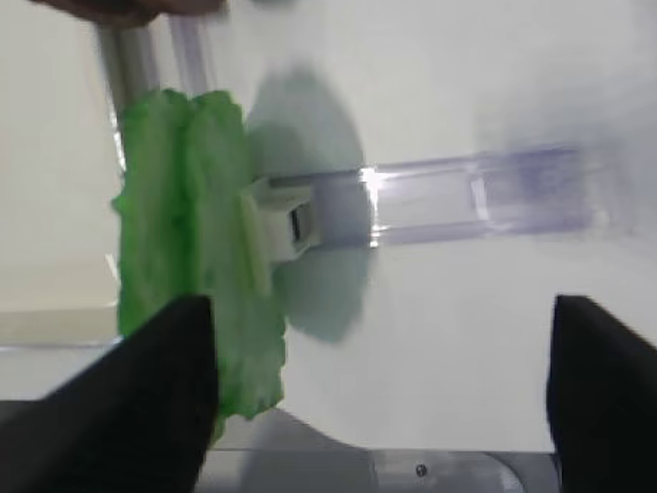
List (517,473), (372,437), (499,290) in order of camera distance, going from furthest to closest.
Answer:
(517,473) → (372,437) → (499,290)

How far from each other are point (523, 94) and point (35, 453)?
0.760 ft

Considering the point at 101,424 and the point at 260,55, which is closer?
the point at 101,424

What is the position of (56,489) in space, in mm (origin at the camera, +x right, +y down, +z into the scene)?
(-25, 22, 70)

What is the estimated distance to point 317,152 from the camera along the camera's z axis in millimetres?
296

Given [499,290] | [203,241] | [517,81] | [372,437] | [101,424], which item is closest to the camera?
[101,424]

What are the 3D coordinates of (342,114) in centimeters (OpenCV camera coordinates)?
(0.6, -5.5, 28.9)

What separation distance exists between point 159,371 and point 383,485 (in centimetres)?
53.2

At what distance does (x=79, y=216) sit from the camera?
33.6cm

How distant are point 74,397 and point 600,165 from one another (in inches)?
8.96

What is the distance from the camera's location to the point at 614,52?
0.830 ft

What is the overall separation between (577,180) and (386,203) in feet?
0.254

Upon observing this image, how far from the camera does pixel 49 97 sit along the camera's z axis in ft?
1.063

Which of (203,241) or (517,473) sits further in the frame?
(517,473)

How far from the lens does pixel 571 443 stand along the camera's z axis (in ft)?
0.359

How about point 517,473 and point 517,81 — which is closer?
point 517,81

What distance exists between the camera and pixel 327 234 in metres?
0.303

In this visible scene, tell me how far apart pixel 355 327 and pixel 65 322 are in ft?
0.450

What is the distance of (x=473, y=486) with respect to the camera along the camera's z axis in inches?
22.54

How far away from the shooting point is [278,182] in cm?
30.3

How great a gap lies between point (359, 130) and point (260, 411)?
0.383 ft

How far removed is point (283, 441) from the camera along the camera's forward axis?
610 mm

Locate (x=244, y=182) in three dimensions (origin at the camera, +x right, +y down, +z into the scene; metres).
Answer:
(-0.031, -0.024, 0.261)
